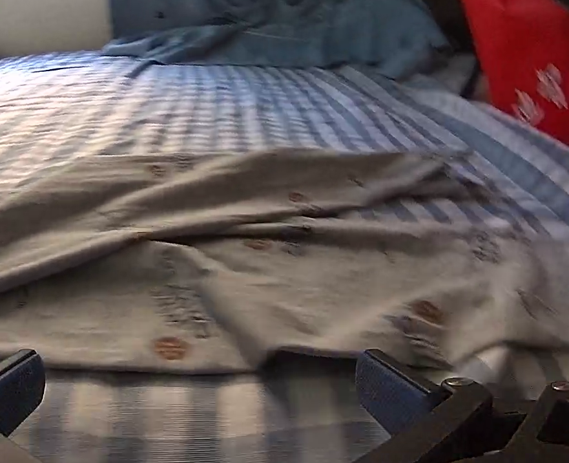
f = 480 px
<question>Looking at this photo, what's the depth of the spot at (268, 298)?
1: 33.1 cm
2: 46.4 cm
3: 65.0 cm
4: 23.6 cm</question>
<answer>4</answer>
<question>Looking at this photo, what's the depth of the spot at (53, 247)?
1: 26.0 cm
2: 182.6 cm
3: 49.8 cm
4: 95.4 cm</question>
<answer>1</answer>
<question>Looking at this photo, what's the depth of the spot at (155, 259)?
1: 9.7 cm
2: 15.9 cm
3: 42.8 cm
4: 26.1 cm</question>
<answer>4</answer>
<question>Looking at this photo, what's the depth of the spot at (309, 305)?
1: 44.9 cm
2: 25.0 cm</question>
<answer>2</answer>
<question>Looking at this photo, what's the depth of the spot at (566, 357)?
1: 22.1 cm
2: 43.2 cm</question>
<answer>1</answer>
<question>Looking at this photo, what's the depth of the spot at (91, 117)?
1: 233.0 cm
2: 95.3 cm
3: 149.0 cm
4: 61.0 cm</question>
<answer>4</answer>
